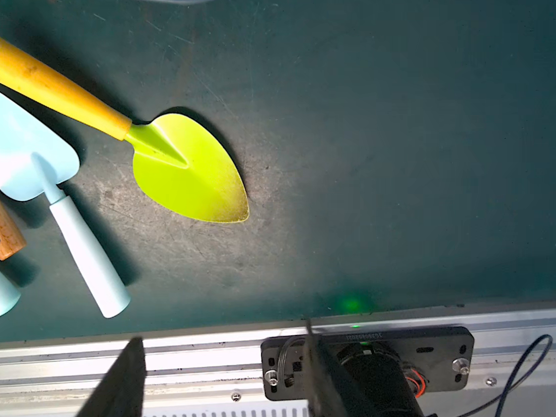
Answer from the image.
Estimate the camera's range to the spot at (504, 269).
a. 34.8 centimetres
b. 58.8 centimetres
a
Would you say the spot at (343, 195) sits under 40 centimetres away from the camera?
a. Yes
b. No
a
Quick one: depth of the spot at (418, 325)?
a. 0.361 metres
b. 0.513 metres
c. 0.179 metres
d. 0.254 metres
a
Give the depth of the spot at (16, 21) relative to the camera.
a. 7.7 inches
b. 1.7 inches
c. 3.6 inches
a
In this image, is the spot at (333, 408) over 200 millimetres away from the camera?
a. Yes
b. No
b
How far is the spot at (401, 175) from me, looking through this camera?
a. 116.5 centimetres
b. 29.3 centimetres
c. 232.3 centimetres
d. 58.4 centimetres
b
